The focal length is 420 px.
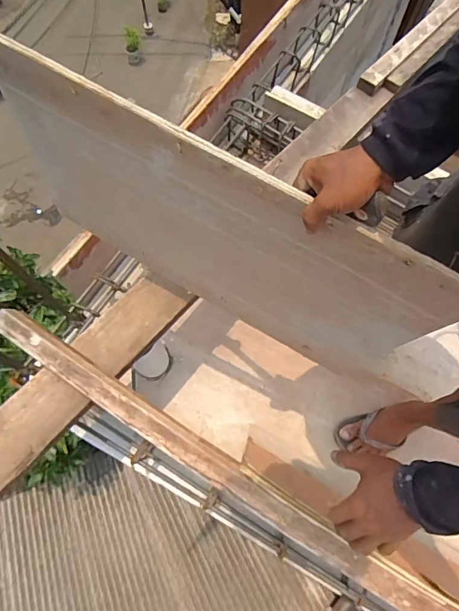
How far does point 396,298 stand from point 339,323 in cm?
13.2

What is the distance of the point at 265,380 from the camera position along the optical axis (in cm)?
114.8

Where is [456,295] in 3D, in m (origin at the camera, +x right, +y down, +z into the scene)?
(0.258, -0.012, 0.468)

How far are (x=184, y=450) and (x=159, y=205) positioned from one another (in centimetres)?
38.5

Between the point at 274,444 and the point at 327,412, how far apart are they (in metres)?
0.16

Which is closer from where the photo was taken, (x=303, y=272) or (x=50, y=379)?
(x=303, y=272)

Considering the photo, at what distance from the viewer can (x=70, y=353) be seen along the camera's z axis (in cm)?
74.8

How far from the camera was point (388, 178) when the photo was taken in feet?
1.36

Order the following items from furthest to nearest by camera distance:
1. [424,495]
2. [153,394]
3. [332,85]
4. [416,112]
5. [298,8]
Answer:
[332,85] > [298,8] > [153,394] > [424,495] > [416,112]

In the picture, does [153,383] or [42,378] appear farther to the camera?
[153,383]

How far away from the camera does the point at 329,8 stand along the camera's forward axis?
139.2 cm

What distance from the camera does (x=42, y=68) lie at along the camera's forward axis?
47.5 centimetres

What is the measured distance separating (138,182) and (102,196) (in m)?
0.12

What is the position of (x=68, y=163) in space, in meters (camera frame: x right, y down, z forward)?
(-0.259, -0.230, 0.672)

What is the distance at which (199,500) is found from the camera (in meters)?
0.96

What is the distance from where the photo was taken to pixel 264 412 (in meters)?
1.12

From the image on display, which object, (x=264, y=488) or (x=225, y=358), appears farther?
(x=225, y=358)

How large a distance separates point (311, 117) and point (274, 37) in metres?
0.32

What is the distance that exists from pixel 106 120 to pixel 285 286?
339 millimetres

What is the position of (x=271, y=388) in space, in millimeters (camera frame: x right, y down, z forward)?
(115, 216, 1144)

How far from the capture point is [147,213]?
0.67 metres

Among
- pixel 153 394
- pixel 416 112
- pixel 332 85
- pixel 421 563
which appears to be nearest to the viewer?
pixel 416 112

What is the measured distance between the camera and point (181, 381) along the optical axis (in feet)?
3.80
